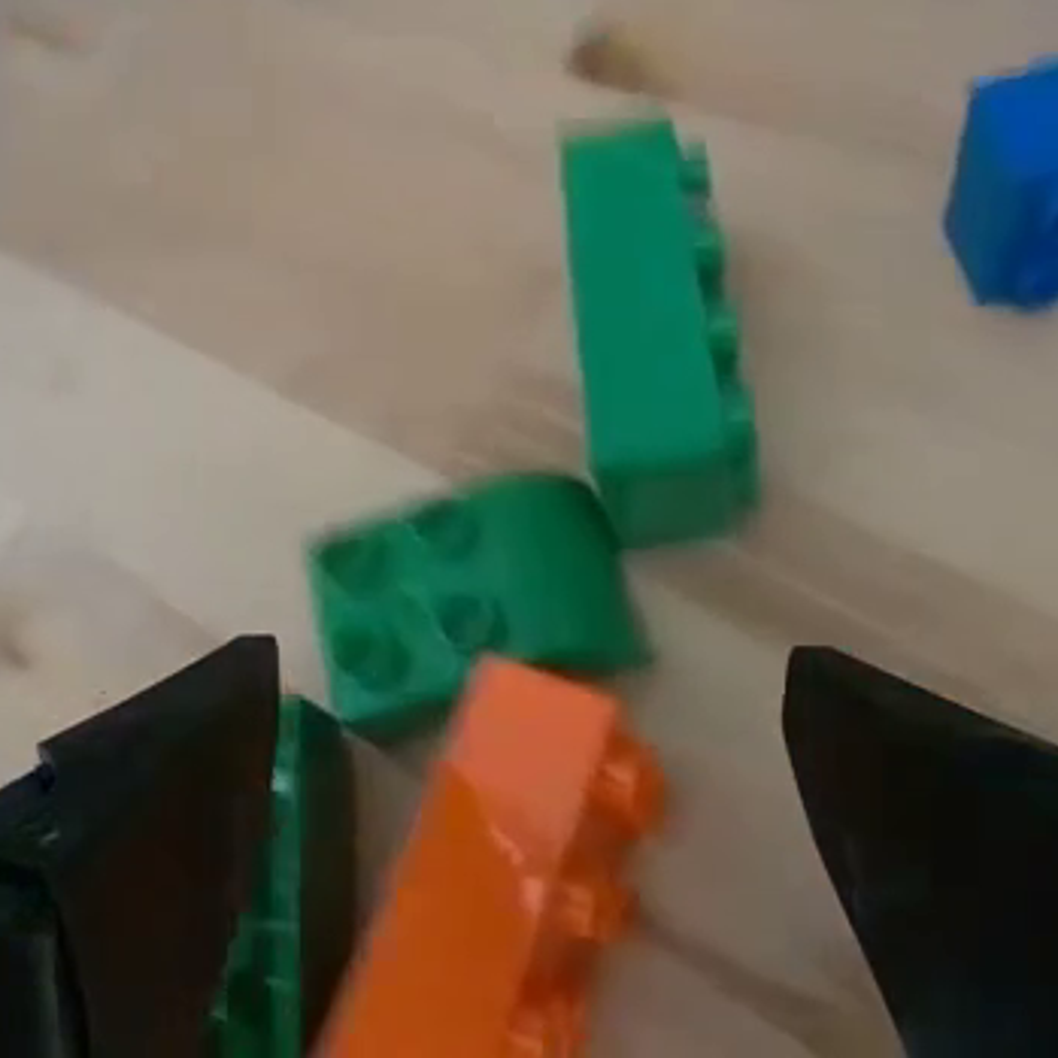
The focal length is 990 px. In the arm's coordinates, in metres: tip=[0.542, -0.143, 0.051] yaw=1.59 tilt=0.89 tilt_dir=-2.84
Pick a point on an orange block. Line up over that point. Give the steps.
Orange block: at (501, 877)
Going straight down, the gripper lands at: (575, 728)
Error right in the image ≈ -0.010 m
Error up in the image ≈ -0.018 m
Image right, in the arm's axes = (cos(yaw), sin(yaw)) = (cos(1.59), sin(1.59)) = (-0.019, 1.000)
Image up, in the arm's axes = (-sin(yaw), cos(yaw)) = (-1.000, -0.019)
Move = error right × image right + error up × image up = -0.010 × (-0.019, 1.000) + (-0.018) × (-1.000, -0.019) = (0.018, -0.010) m
New position = tip + move = (0.542, -0.143) + (0.018, -0.010) = (0.560, -0.153) m
Length of the move = √(0.018² + (-0.010)²) = 0.021 m
Already lined up (within 0.02 m)? 0.021 ≥ 0.02, so no
